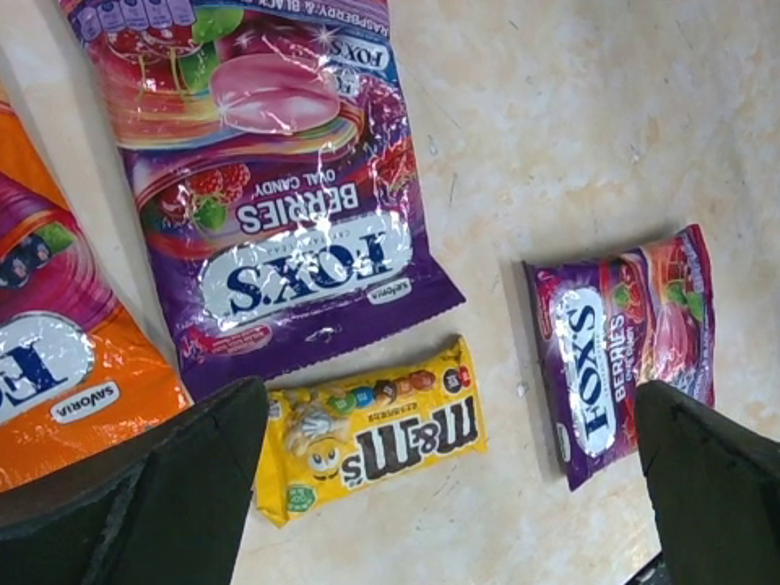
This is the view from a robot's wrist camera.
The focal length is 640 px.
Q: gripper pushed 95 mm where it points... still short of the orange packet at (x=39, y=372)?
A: no
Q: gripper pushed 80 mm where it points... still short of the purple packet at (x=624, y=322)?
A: yes
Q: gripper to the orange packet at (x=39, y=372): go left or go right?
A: left
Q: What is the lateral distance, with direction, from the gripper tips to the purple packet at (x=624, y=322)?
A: right 102 mm
